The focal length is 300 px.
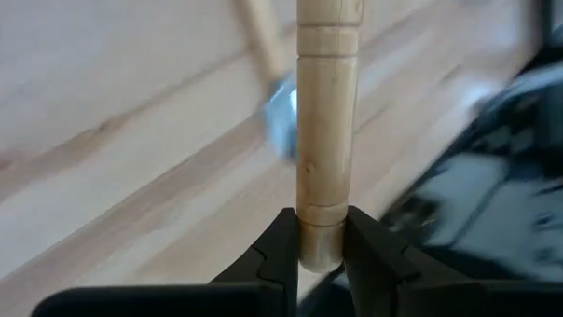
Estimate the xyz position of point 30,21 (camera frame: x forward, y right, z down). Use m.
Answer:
(0.160, -0.131, -0.071)

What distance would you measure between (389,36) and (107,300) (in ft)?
1.12

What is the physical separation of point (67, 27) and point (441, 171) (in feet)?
1.39

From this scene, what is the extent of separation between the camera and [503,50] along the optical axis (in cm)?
46.5

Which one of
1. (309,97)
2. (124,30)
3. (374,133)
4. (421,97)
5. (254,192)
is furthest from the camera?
(421,97)

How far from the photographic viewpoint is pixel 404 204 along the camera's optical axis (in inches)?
13.77

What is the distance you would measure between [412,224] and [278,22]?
0.25m

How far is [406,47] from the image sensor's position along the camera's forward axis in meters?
0.33

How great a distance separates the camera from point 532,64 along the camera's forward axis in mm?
526

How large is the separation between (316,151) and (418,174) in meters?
0.34

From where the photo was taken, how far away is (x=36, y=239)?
0.17 metres

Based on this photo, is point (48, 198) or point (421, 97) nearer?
point (48, 198)

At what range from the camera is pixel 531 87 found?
48.8 cm

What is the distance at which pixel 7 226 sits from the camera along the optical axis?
0.544 feet

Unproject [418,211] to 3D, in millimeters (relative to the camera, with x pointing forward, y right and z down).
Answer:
(342, 158, 61)

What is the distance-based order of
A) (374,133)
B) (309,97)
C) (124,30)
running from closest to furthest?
1. (309,97)
2. (124,30)
3. (374,133)

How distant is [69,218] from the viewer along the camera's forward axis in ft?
0.59

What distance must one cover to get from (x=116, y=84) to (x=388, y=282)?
188 millimetres

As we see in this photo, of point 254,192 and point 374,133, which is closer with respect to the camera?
point 254,192

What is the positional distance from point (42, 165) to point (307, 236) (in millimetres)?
164

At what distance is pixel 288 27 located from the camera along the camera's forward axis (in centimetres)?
24.6

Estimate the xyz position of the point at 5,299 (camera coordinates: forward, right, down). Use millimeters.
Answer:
(169, -155, 79)
